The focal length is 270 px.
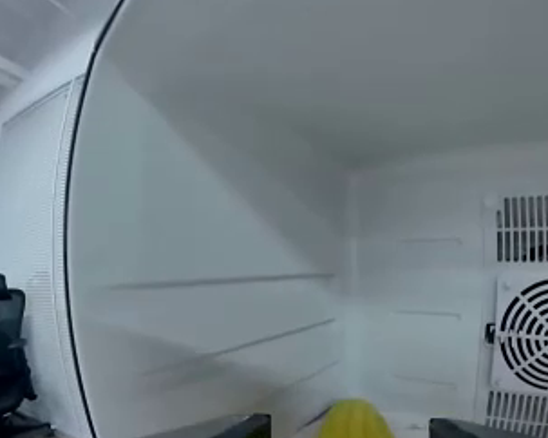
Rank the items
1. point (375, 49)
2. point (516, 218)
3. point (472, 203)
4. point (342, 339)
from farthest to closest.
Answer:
point (342, 339), point (472, 203), point (516, 218), point (375, 49)

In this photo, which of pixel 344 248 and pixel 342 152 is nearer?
pixel 342 152

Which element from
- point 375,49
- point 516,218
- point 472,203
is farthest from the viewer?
point 472,203

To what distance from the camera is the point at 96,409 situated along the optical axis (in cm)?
9.7

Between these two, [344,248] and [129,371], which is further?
[344,248]

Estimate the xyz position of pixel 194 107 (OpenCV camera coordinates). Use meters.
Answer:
(-0.042, -0.059, 0.147)

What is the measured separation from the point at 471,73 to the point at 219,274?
0.17 meters

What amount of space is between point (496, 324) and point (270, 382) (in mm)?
165

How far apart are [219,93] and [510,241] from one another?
203 mm

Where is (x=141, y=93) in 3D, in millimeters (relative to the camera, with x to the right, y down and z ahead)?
(-65, -62, 132)

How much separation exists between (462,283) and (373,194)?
104 mm

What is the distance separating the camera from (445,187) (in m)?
0.18

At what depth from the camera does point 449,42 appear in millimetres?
95

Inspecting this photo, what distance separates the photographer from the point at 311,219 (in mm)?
212

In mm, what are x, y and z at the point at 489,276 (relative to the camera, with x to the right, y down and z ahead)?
(150, 34, 151)

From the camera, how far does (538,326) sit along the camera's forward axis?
0.11m

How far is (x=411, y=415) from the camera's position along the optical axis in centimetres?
17.0

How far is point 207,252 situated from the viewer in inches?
5.92

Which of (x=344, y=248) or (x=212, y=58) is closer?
(x=212, y=58)

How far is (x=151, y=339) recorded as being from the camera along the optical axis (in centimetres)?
12.1

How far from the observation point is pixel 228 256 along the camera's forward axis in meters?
0.16

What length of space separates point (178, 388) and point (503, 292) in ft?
0.69

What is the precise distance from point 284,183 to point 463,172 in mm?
132
